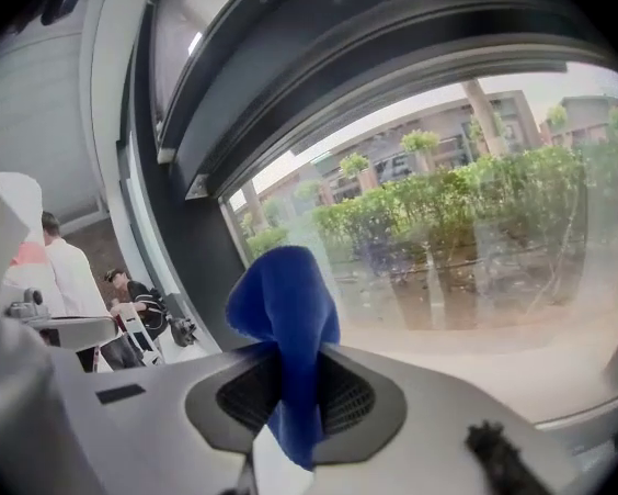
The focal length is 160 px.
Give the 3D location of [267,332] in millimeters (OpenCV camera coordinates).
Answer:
(-27, 57, 100)

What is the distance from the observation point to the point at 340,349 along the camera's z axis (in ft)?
0.272

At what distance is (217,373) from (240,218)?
0.955 ft

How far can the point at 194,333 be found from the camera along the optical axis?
1021mm

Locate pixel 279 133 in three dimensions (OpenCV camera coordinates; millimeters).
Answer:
(-30, -125, 161)

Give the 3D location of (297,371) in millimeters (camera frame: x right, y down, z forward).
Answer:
(-6, 71, 81)

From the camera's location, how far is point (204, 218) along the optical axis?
258 mm

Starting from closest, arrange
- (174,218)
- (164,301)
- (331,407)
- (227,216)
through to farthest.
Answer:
(331,407)
(174,218)
(227,216)
(164,301)

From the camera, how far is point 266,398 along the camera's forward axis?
7.2cm

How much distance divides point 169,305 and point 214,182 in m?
1.800

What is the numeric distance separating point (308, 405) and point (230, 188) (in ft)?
0.975

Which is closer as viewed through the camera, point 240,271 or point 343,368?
point 343,368

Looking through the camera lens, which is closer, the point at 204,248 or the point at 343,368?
the point at 343,368

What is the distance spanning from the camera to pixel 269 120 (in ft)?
0.498

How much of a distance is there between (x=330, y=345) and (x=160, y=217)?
0.929ft

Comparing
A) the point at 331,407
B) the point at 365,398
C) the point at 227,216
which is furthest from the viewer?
the point at 227,216

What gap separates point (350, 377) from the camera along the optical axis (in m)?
0.062

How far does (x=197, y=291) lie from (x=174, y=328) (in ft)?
3.823

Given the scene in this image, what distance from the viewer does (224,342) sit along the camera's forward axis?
24.8 cm

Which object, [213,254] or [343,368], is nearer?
[343,368]

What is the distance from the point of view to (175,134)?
0.159 m

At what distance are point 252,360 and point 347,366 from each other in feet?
0.158

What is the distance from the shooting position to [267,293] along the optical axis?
0.098 m
